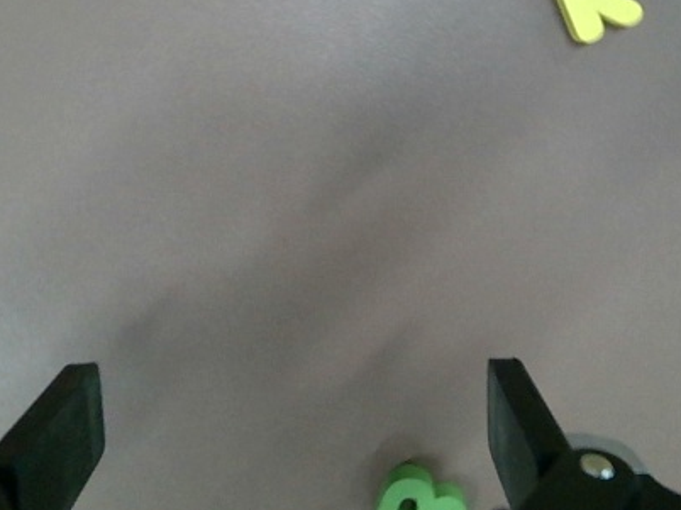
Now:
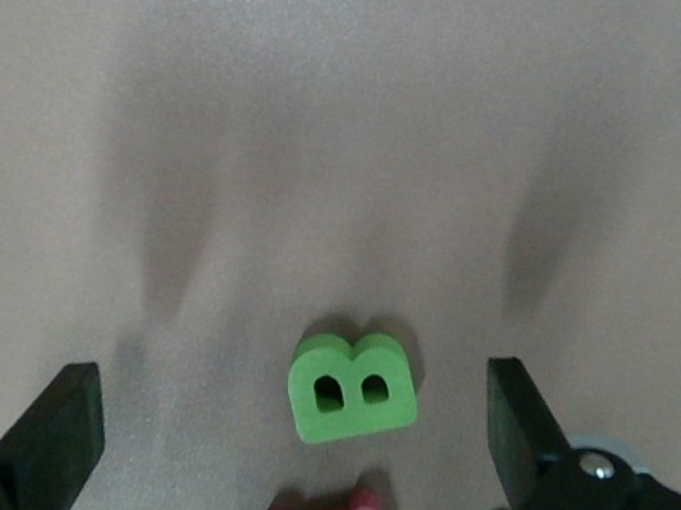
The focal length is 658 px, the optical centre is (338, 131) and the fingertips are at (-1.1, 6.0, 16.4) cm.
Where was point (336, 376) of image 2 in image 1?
[418, 502]
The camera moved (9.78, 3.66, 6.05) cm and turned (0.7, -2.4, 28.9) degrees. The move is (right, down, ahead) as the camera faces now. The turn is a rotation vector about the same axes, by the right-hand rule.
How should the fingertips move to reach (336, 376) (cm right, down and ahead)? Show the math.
Same point in image 1: (418, 502)
Lens distortion: small
Corrected for the turn = (418, 502) rotated by (-0.7, 2.4, -28.9) degrees = (621, 423)
Disparity in x = 621 - 336 = 285 px
Pixels from centre = 621 - 338 = 283 px
Depth = (focal length · move right - pixels from centre · move ahead) / disparity = (658 · 9.78 - 283 · 6.05) / 285 = (6435.24 - 1712.15) / 285 = 4723.09 / 285 = 16.6 cm
Right of the camera = (x - centre x) · depth / focal length = (336 - 338) · 16.6 / 658 = -0.1 cm
Down from the camera = (y - centre y) · depth / focal length = (376 - 131) · 16.6 / 658 = 6.2 cm
Offset = (right, down, depth) - fingertips = (-0.1, 6.2, 16.6) - (-1.1, 6.0, 16.4) = (1.0, 0.2, 0.2) cm
Is that point where the fingertips would close? yes
